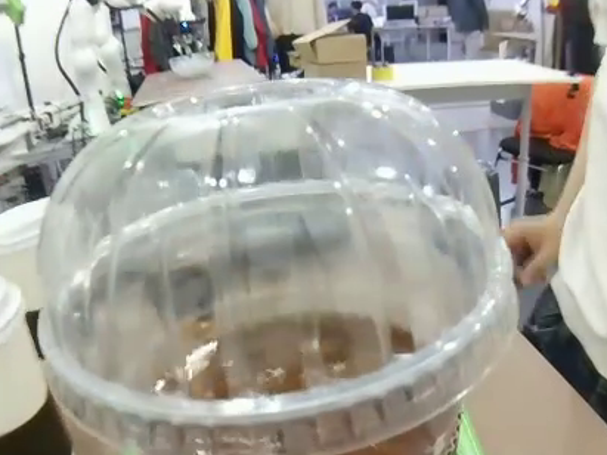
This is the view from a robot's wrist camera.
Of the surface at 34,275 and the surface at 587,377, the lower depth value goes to the surface at 34,275.
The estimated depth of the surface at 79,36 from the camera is 7.4 ft.
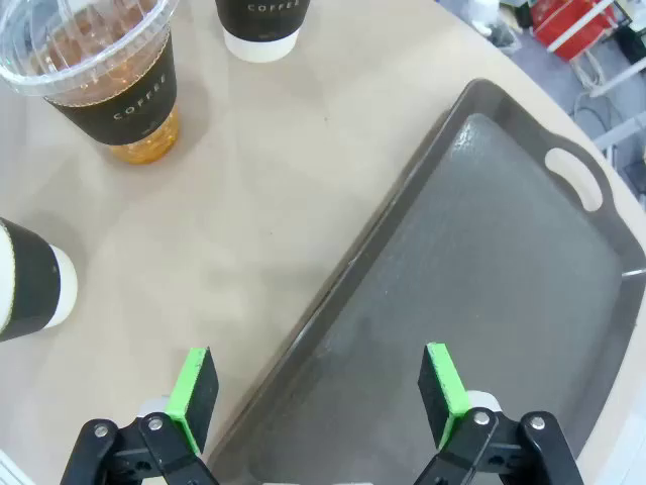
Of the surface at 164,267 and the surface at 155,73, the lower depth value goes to the surface at 155,73.
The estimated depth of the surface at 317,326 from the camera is 0.8 ft.
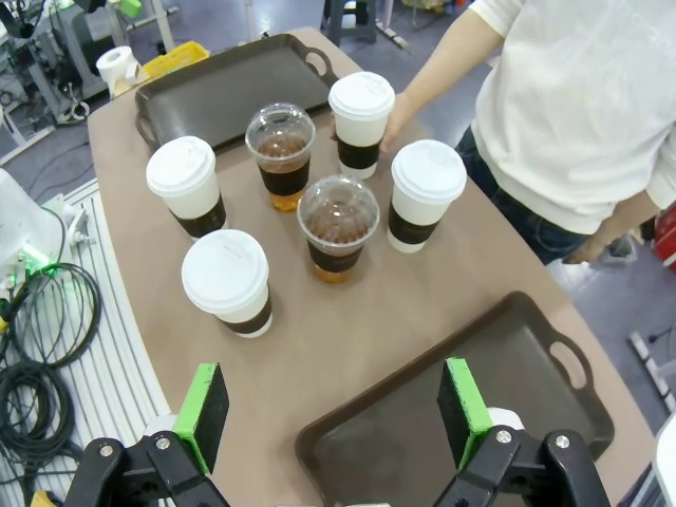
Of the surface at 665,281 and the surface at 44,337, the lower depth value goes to the surface at 44,337.
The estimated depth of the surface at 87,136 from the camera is 6.0 ft.
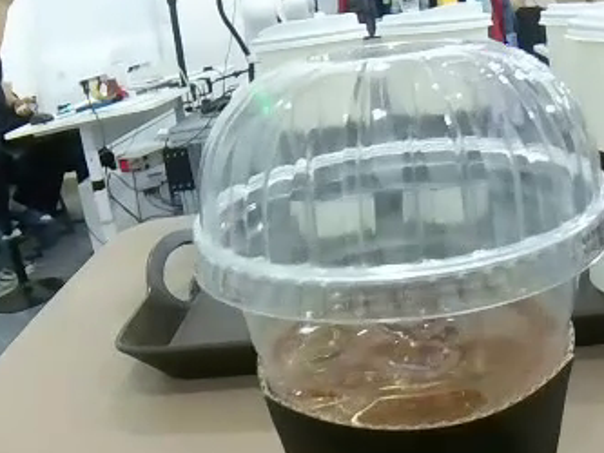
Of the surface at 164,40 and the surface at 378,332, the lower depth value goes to the surface at 378,332.
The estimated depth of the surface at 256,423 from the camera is 1.0 ft.
